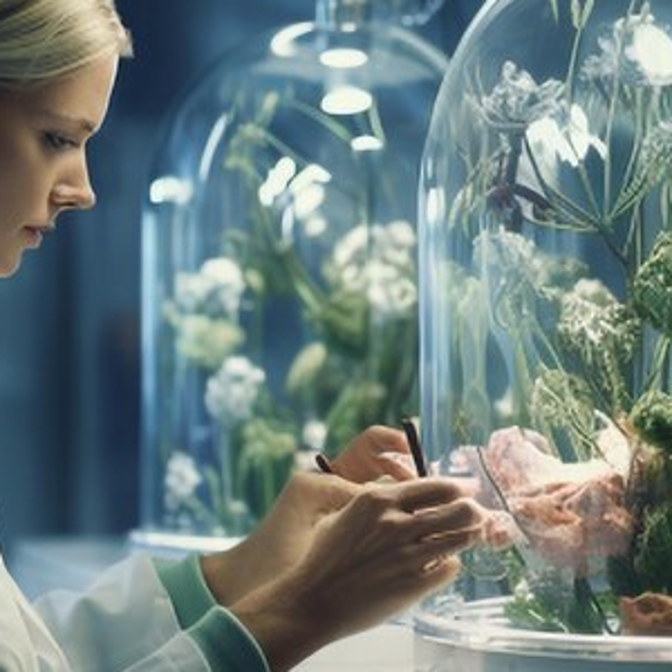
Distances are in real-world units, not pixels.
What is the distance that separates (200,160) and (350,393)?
39cm

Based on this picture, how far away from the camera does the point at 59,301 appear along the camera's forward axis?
10.5ft

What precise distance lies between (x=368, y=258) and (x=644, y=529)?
1091 mm

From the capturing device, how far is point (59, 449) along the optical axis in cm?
320

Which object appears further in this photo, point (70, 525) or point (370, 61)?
point (70, 525)

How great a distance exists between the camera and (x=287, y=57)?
252 cm

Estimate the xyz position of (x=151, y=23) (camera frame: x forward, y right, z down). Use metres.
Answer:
(3.27, -0.29, -0.49)

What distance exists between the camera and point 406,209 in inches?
96.3

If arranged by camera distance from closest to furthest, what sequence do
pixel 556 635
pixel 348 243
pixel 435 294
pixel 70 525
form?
pixel 556 635 → pixel 435 294 → pixel 348 243 → pixel 70 525

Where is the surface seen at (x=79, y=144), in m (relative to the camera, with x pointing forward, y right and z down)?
(1.47, -0.18, -0.13)

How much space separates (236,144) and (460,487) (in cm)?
119

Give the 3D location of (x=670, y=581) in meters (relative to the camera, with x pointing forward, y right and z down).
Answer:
(1.36, 0.22, 0.16)

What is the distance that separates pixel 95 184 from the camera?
3.23 metres

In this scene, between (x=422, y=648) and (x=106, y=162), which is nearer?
(x=422, y=648)

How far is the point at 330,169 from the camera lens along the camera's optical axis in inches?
96.7

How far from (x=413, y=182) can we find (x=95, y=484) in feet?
3.22

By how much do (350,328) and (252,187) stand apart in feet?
0.75

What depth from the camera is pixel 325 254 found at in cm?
246

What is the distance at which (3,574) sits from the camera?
4.96ft

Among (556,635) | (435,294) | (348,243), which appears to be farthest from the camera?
(348,243)

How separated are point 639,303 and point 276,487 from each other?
109cm

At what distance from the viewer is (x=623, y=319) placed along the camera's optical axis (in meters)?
1.41

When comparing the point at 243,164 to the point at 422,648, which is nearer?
the point at 422,648
